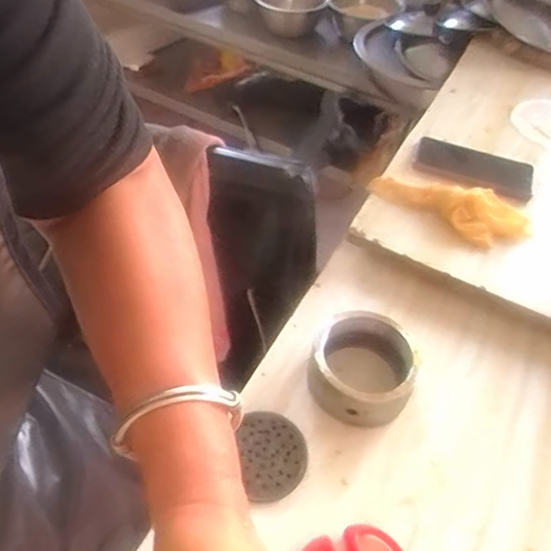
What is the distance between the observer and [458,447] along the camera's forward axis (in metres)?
0.520

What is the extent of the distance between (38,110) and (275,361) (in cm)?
38.7

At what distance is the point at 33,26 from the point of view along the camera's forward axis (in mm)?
234

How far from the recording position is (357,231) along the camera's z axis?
0.663 metres

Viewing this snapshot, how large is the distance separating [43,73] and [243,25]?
4.865ft

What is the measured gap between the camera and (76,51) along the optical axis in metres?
0.248

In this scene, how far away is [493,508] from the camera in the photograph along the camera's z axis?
47.5cm

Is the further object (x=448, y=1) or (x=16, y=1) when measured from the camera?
(x=448, y=1)

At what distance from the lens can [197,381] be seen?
28.7 cm

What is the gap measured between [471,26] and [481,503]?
1052 mm

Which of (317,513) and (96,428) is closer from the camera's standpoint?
(317,513)

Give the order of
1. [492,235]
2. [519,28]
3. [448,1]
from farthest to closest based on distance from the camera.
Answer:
[448,1]
[519,28]
[492,235]

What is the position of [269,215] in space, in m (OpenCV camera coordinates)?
(-0.008, -0.082, 0.736)

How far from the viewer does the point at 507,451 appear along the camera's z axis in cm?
52.1

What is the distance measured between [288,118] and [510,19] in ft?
3.173

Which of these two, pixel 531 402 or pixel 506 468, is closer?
pixel 506 468

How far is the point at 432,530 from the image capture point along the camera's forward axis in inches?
18.03

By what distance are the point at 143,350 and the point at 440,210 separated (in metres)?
0.502

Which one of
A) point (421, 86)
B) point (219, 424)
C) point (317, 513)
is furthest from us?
point (421, 86)

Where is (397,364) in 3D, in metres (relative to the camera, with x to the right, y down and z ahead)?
(0.128, 0.093, 0.566)

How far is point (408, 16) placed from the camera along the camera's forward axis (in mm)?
1386

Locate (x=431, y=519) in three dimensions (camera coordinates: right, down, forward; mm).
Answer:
(133, 208, 463)

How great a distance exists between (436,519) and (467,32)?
3.562 ft
